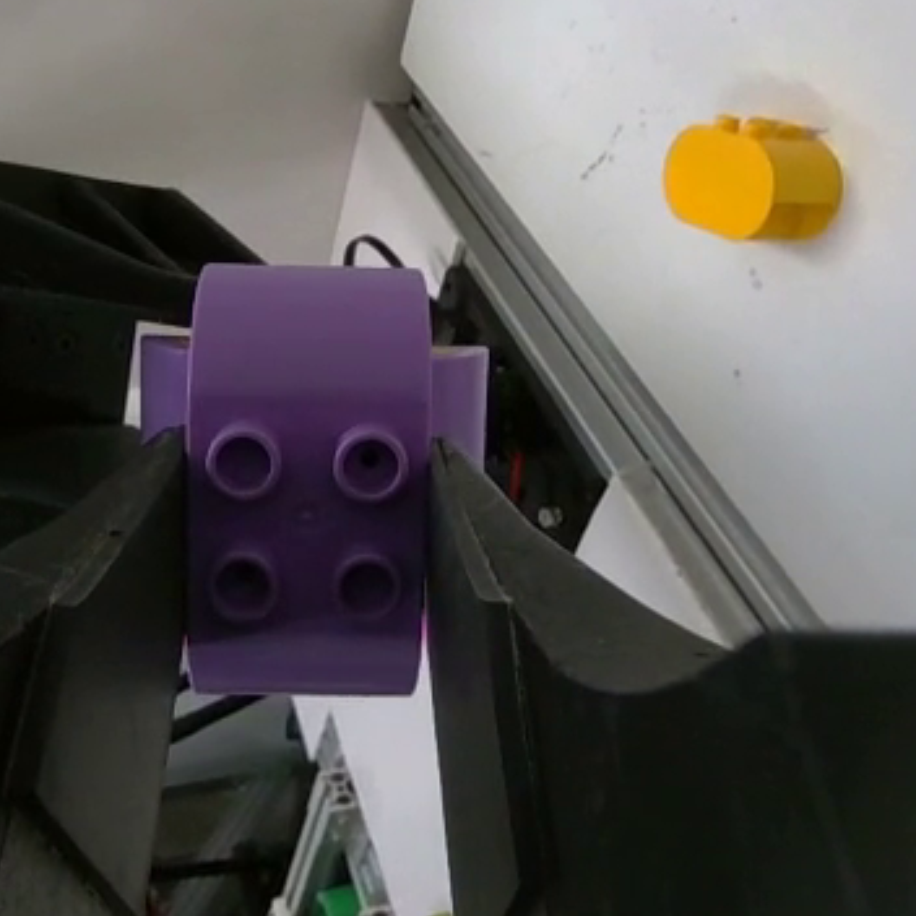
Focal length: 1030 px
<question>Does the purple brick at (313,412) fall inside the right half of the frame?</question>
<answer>no</answer>
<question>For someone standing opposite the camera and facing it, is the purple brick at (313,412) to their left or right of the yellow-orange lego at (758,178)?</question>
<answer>right</answer>
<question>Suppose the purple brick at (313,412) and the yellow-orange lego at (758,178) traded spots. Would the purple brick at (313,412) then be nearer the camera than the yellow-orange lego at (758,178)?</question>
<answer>no</answer>
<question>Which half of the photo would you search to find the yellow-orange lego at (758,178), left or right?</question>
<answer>right</answer>
